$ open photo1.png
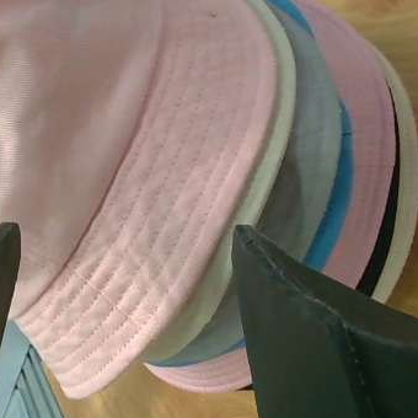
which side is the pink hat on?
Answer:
Left.
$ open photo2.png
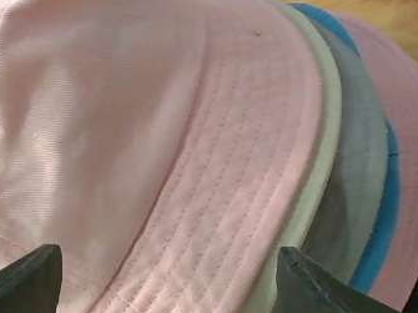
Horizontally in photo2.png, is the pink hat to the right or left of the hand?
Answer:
Left.
